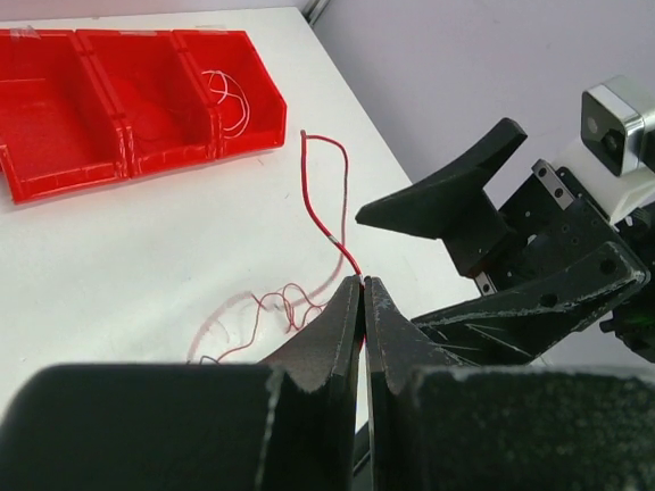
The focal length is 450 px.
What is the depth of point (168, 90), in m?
0.63
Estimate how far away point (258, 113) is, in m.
0.70
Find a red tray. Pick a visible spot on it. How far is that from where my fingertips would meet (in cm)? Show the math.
Where the fingertips would meet: pixel (361, 284), depth ≈ 14.9 cm
Red tray: pixel (102, 107), depth ≈ 51.0 cm
Ahead = object depth - fingertip depth = 51.0 - 14.9 = 36.1 cm
Right of the fingertips ≈ -30.3 cm
Down from the fingertips ≈ -16.2 cm
Distance = √(ahead² + right² + down²) = √(36.1² + (-30.3)² + (-16.2)²) = 49.8 cm
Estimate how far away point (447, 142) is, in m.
0.88
